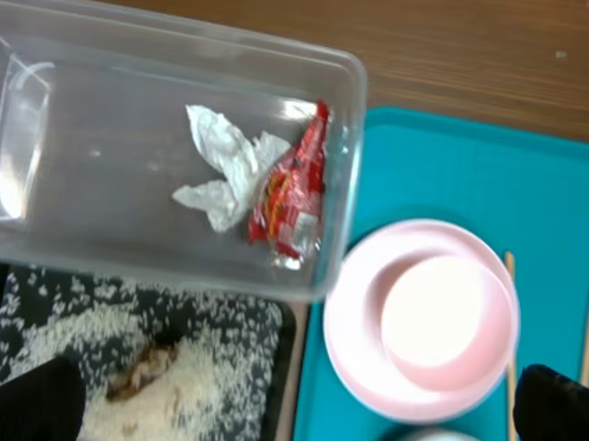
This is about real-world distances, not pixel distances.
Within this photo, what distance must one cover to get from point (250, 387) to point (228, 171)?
200 millimetres

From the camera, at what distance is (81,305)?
0.405 metres

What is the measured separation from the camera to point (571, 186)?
449 mm

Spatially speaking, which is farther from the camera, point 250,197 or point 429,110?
point 429,110

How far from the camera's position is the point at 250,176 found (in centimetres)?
39.8

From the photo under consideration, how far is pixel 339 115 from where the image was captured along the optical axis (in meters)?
0.355

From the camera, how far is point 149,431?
405 millimetres

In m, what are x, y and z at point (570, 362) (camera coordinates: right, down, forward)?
(0.278, 0.144, 0.446)

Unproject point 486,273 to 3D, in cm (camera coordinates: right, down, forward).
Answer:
(16.7, 4.6, 38.7)

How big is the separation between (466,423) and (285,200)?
284 millimetres

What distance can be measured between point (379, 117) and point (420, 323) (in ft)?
0.636

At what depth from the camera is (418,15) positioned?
441 millimetres

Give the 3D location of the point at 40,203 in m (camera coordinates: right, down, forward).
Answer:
(-0.222, -0.015, 0.398)

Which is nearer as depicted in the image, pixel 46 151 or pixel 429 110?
pixel 46 151

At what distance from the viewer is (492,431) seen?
17.23 inches

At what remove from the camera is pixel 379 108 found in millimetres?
420

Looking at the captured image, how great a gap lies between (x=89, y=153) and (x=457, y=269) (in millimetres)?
339

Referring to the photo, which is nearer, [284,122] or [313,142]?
[313,142]

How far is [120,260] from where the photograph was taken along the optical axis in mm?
383

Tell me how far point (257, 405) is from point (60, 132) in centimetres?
30.4

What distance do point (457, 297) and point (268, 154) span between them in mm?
210
